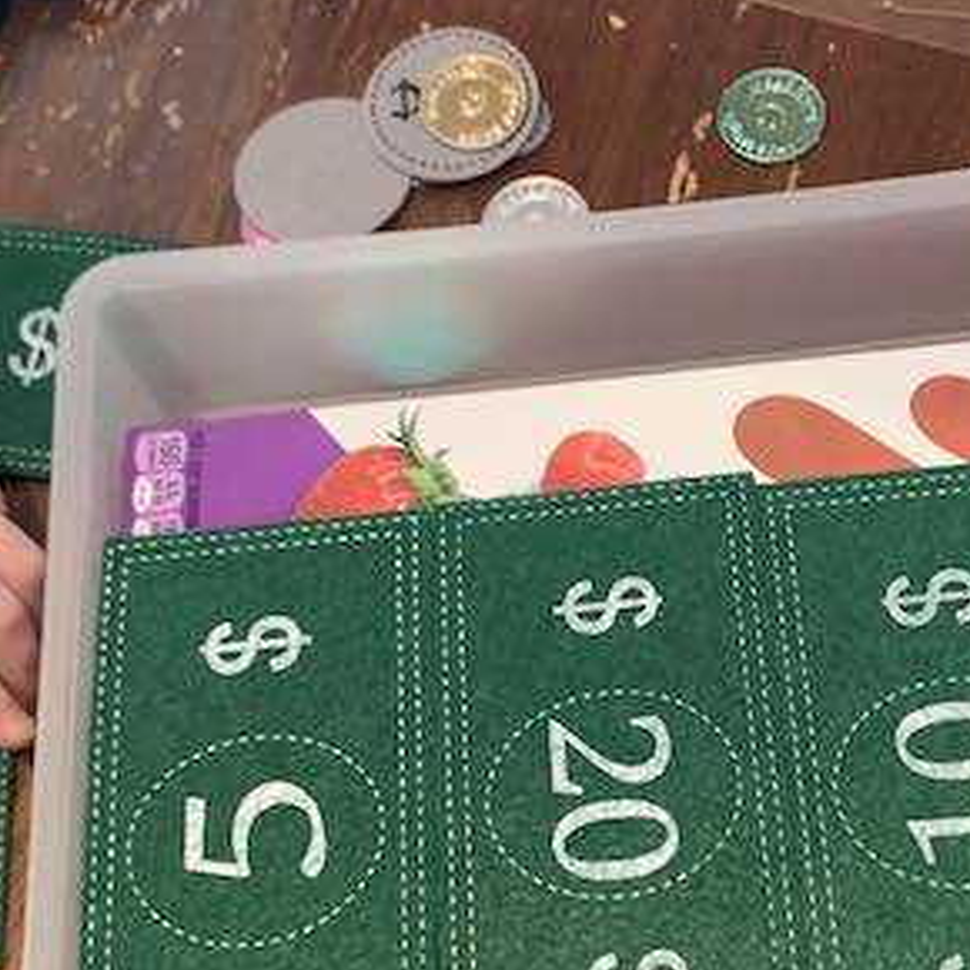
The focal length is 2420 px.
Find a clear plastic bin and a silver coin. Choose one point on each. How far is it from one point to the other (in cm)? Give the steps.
Clear plastic bin: pixel (667, 322), depth ≈ 56.2 cm
Silver coin: pixel (406, 105), depth ≈ 58.5 cm
Gap in the image plane ≈ 8.4 cm
Depth gap = 58.5 - 56.2 = 2.3 cm
Straight-line distance = sqrt(gap in the image plane^2 + depth gap^2) = sqrt(8.4^2 + 2.3^2) = 8.7 cm
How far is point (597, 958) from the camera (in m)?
0.457
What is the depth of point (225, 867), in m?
0.471
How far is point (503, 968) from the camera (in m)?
0.458
